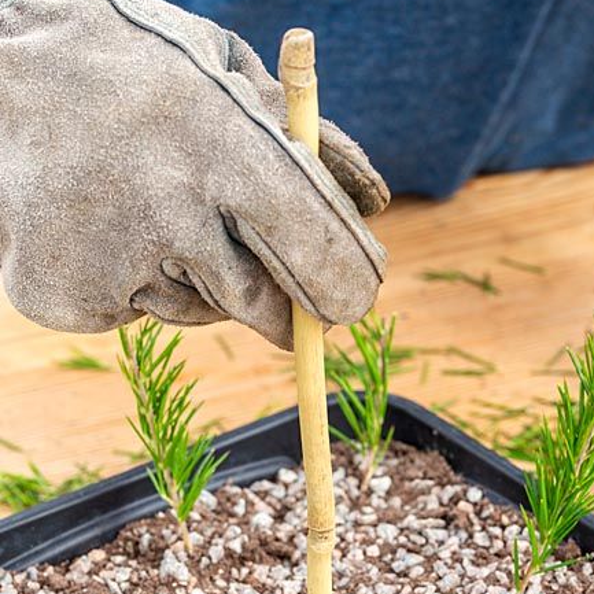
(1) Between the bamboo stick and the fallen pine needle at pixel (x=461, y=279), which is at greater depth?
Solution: My answer is the fallen pine needle.
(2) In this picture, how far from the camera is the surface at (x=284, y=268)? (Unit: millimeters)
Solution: Its depth is about 639 millimeters.
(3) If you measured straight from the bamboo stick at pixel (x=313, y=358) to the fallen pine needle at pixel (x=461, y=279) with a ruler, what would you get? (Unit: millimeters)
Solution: I get 365 millimeters.
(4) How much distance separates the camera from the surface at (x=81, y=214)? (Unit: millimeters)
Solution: The surface at (x=81, y=214) sits about 645 millimeters away.
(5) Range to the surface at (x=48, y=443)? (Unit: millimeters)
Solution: Somewhere near 907 millimeters.
